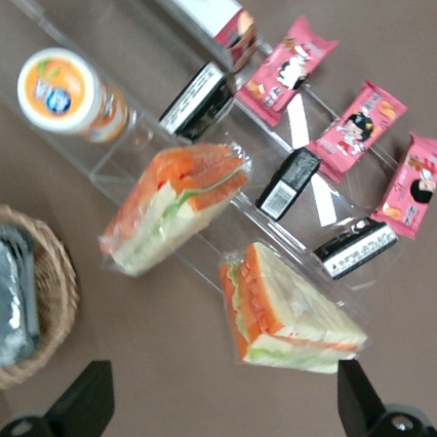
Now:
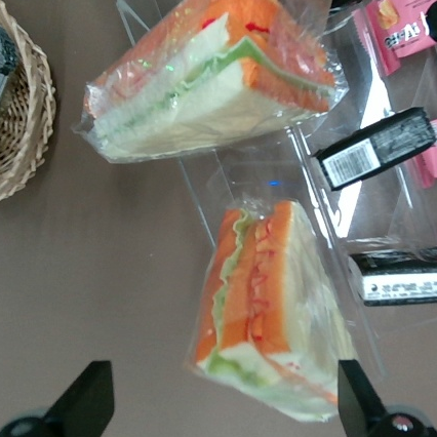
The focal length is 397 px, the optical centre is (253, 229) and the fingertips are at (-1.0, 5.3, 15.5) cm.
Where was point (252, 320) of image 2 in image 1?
[260, 321]
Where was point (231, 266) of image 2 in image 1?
[237, 299]
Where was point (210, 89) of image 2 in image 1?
[178, 220]
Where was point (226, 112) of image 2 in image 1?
[192, 225]
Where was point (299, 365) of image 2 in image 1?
[296, 332]
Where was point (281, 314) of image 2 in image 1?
[273, 310]
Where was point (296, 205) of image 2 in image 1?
[258, 243]
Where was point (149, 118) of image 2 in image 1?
[149, 242]
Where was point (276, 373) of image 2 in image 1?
[288, 343]
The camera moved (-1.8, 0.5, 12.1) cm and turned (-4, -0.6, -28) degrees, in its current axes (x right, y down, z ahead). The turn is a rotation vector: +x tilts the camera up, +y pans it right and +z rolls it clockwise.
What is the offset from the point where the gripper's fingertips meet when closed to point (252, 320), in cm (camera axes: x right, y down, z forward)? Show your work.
Same point in image 1: (260, 321)
Lens distortion: small
Without the rotation = (260, 321) rotated by (4, 0.6, 28) degrees = (227, 287)
Parallax in y = 287 - 320 = -33 px
Pixels from centre = 287 - 229 = 58 px
Depth = (focal length × move down - pixels from centre × move ahead) / parallax = (397 × 0.5 - 58 × 12.1) / (-33) = (198.5 - 701.8) / (-33) = -503.3 / (-33) = 15.3 cm
Right of the camera = (x - centre x) × depth / focal length = (252 - 253) × 15.3 / 397 = 0.0 cm
Down from the camera = (y - centre y) × depth / focal length = (320 - 229) × 15.3 / 397 = 3.5 cm
Offset = (right, down, depth) - fingertips = (0.0, 3.5, 15.3) - (-1.0, 5.3, 15.5) = (1.0, -1.8, -0.2) cm
Between the fingers? maybe
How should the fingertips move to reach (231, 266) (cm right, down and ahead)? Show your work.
Same point in image 1: (237, 299)
Lens distortion: small
Without the rotation = (237, 299) rotated by (4, 0.6, 28) degrees = (217, 257)
Parallax in x = 217 - 231 = -14 px
Pixels from centre = 217 - 253 = -36 px
Depth = (focal length × move right - pixels from centre × move ahead) / parallax = (397 × (-1.8) - (-36) × 12.1) / (-14) = (-714.6 - (-435.6)) / (-14) = -279 / (-14) = 19.9 cm
Right of the camera = (x - centre x) × depth / focal length = (231 - 253) × 19.9 / 397 = -1.1 cm
Down from the camera = (y - centre y) × depth / focal length = (266 - 229) × 19.9 / 397 = 1.9 cm
Offset = (right, down, depth) - fingertips = (-1.1, 1.9, 19.9) - (-1.0, 5.3, 15.5) = (-0.1, -3.4, 4.4) cm
Between the fingers? no
